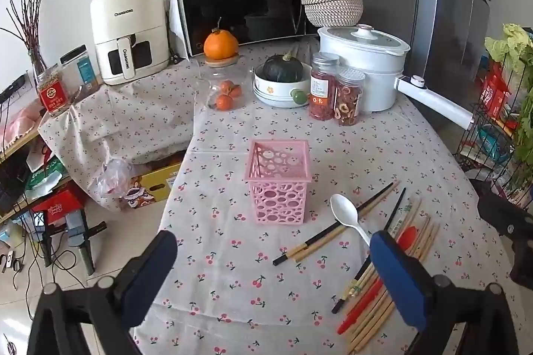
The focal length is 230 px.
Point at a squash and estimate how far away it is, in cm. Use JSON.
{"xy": [283, 68], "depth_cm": 49.9}
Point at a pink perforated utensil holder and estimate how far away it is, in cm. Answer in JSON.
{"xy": [277, 171], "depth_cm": 33.8}
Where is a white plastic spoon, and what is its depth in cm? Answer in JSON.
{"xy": [343, 210], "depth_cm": 31.9}
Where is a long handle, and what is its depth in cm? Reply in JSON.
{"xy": [418, 92], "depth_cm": 41.8}
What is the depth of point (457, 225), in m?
0.285
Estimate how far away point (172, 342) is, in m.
0.194
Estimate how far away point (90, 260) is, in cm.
52.3
